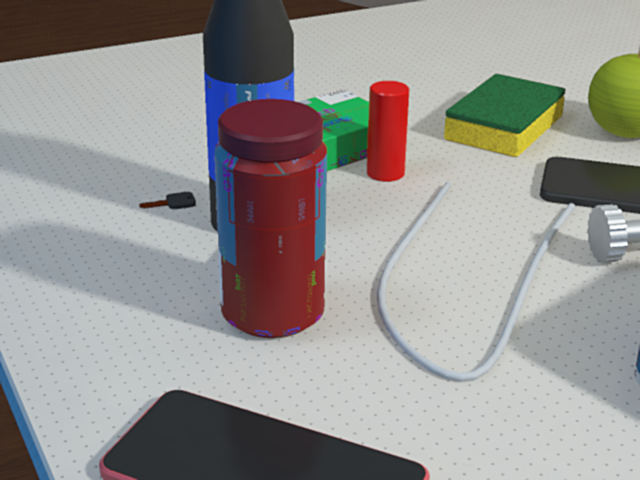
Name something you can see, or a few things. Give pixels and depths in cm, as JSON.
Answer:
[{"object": "cylinder", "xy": [387, 130], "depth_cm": 81.1}]

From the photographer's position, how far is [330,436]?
1.834ft

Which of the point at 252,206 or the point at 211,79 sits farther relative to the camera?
the point at 211,79

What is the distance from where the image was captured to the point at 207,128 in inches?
28.85

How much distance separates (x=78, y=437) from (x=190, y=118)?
1.389ft

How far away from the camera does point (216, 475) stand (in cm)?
53.2

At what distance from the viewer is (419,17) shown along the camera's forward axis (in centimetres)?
118.5

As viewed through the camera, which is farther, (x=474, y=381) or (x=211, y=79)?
(x=211, y=79)

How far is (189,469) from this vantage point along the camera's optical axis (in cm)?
53.6

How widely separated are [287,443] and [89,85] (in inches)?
21.54

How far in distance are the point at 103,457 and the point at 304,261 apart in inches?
6.32

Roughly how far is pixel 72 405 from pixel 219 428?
0.09 meters

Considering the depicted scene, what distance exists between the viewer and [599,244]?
0.73 metres

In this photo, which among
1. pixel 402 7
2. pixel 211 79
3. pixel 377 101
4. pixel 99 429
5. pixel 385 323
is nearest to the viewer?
pixel 99 429

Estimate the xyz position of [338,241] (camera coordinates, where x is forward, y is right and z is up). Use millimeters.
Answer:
(753, 13, -1)

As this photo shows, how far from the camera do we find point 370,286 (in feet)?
2.30

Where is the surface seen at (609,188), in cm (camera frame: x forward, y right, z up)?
(81.0, 21.6, 3.8)

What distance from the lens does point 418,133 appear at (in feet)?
3.00
